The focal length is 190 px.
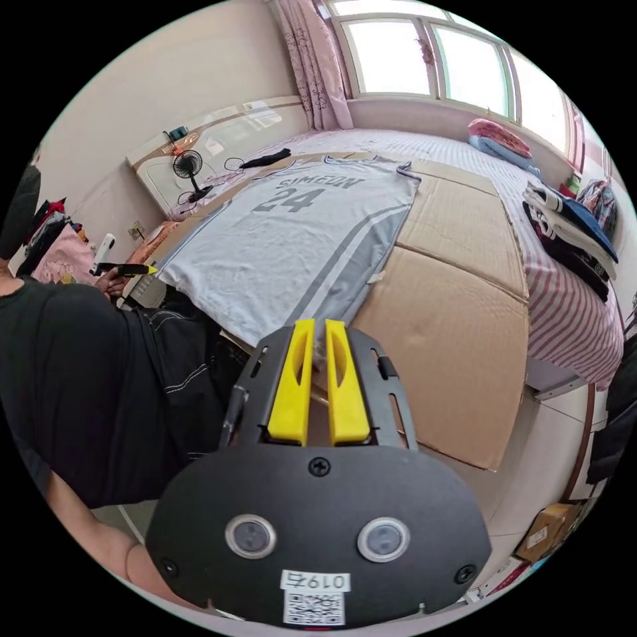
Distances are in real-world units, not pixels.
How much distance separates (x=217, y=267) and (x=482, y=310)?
1.677ft

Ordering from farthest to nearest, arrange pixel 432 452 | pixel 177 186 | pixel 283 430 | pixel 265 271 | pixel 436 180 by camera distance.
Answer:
pixel 177 186 → pixel 436 180 → pixel 265 271 → pixel 432 452 → pixel 283 430

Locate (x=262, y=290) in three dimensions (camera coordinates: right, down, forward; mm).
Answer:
(-98, -57, 308)

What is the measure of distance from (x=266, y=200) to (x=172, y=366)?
1.799 ft

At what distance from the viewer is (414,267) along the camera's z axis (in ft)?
0.89

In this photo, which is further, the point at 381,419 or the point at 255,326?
the point at 255,326

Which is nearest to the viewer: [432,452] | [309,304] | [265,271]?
[432,452]

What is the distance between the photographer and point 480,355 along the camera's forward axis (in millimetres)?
189

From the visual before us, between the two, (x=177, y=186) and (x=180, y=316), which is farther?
(x=177, y=186)

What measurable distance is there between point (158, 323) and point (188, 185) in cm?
143.1

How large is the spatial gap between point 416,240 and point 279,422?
35.9 centimetres

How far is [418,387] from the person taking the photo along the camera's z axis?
195 mm

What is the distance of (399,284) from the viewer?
0.26 metres

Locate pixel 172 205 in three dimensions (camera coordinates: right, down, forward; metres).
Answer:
(-1.110, -0.884, 0.972)

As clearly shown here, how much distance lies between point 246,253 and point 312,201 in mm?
233

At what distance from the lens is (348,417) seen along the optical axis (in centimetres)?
6.4

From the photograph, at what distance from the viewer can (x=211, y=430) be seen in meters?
0.22

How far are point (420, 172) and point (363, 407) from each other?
820 mm

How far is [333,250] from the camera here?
31.8 cm

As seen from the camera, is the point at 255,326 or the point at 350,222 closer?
the point at 255,326

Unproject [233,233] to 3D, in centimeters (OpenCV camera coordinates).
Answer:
(-23.4, -24.3, 44.5)

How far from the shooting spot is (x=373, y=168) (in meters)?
0.54

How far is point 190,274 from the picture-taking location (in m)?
0.40
